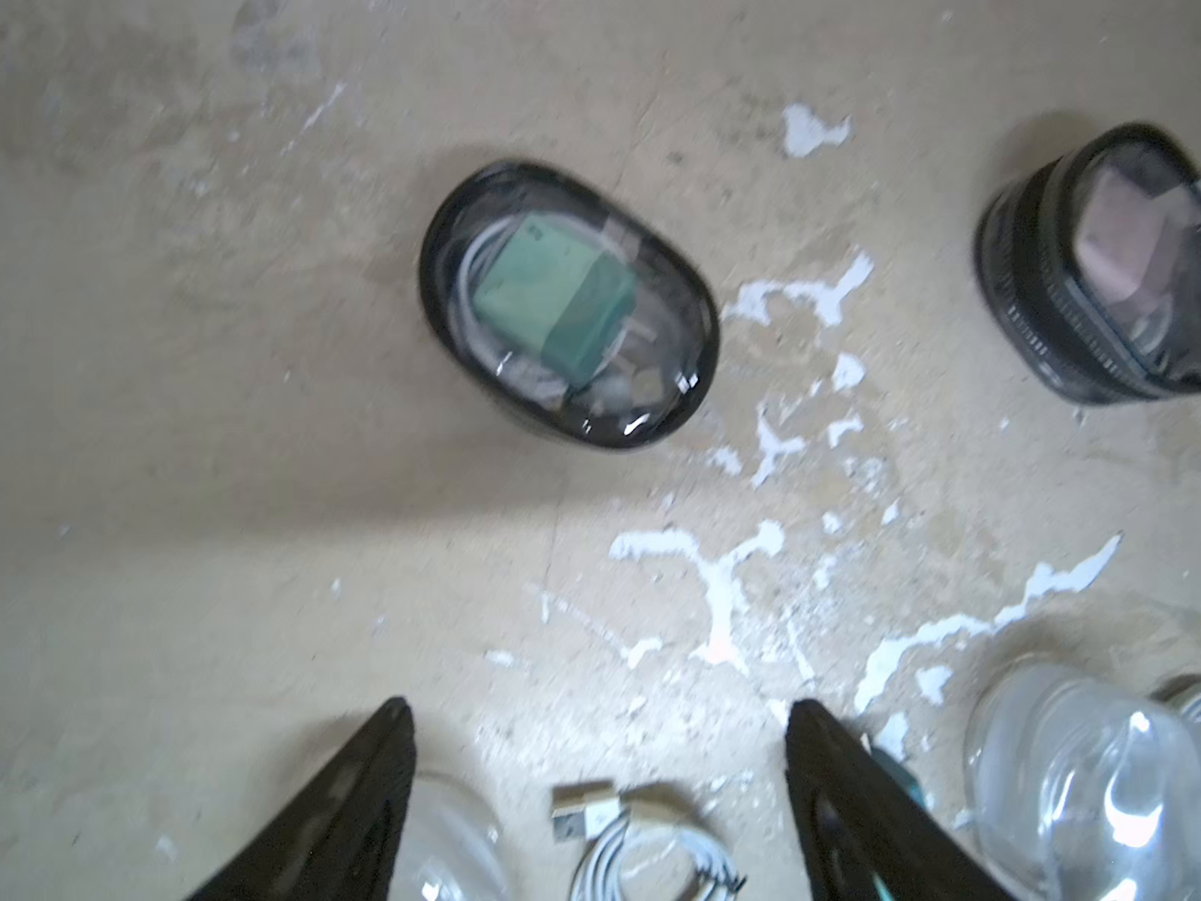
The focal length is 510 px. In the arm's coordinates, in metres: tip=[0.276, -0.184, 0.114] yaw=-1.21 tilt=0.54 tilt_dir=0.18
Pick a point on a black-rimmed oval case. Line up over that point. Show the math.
Black-rimmed oval case: pixel (568, 305)
Where the gripper would land: (573, 600)
Offset right in the image ≈ -0.003 m
Offset up in the image ≈ 0.099 m
Image right, in the arm's axes = (cos(yaw), sin(yaw)) = (cos(-1.21), sin(-1.21)) = (0.353, -0.936)
Image up, in the arm's axes = (-sin(yaw), cos(yaw)) = (0.936, 0.353)
Move = offset right × image right + offset up × image up = -0.003 × (0.353, -0.936) + 0.099 × (0.936, 0.353) = (0.092, 0.038) m
Target = tip + move = (0.276, -0.184) + (0.092, 0.038) = (0.368, -0.146) m
Length of the move = √(0.092² + 0.038²) = 0.100 m
Lined up already (within 0.02 m)? 0.100 ≥ 0.02, so no
